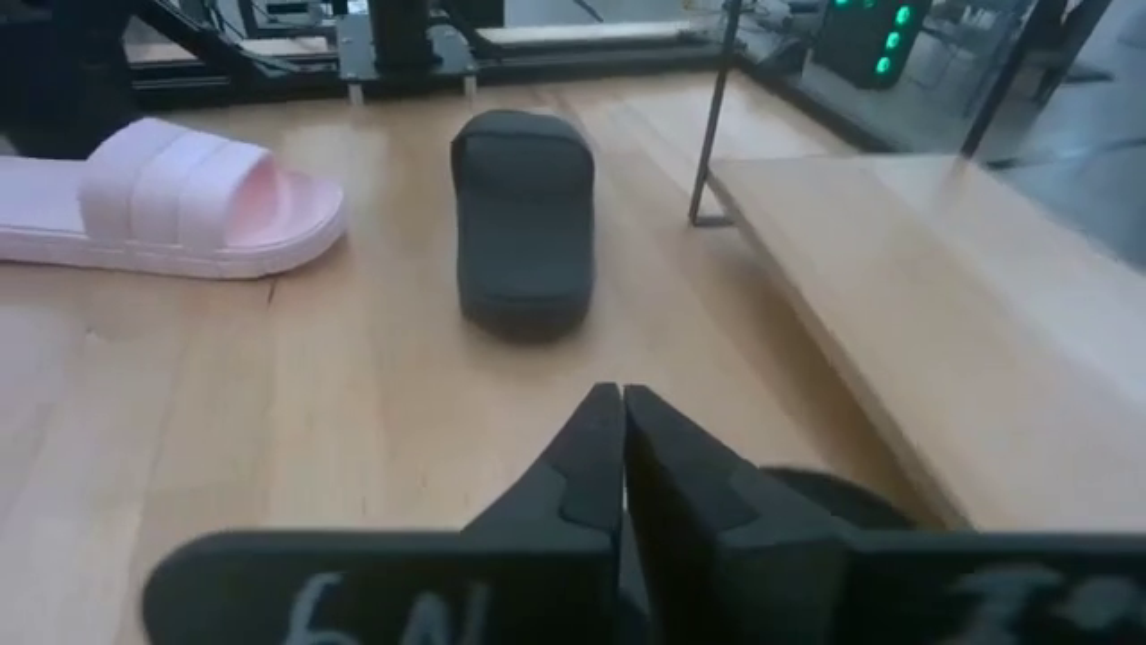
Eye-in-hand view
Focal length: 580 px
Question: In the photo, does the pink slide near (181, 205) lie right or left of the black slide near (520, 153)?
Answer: left

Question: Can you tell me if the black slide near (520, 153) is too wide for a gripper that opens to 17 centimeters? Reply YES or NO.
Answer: NO

